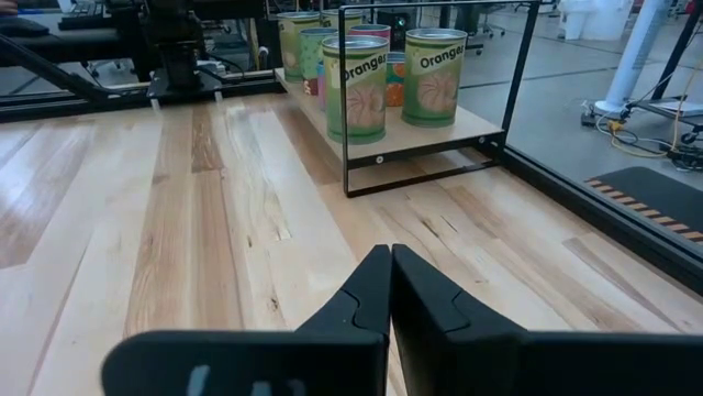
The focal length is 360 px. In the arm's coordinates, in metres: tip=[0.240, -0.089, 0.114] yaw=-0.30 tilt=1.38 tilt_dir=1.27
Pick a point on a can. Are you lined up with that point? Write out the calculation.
Can: at (433, 44)
Where the gripper would land if lowered vertically: below the picture
Gap right in the picture ≈ 0.074 m
Gap up in the picture ≈ 0.331 m
Picture right, in the arm's axes = (cos(yaw), sin(yaw)) = (cos(-0.30), sin(-0.30)) = (0.955, -0.296)
Picture up, in the arm's axes = (-sin(yaw), cos(yaw)) = (0.296, 0.955)
Move = gap right * picture right + gap up * picture up = 0.074 * (0.955, -0.296) + 0.331 * (0.296, 0.955) = (0.169, 0.294) m
Target = tip + move = (0.240, -0.089) + (0.169, 0.294) = (0.409, 0.205) m
Length of the move = sqrt(0.169^2 + 0.294^2) = 0.339 m
Lined up (within 0.02 m)? 0.339 >= 0.02, so no
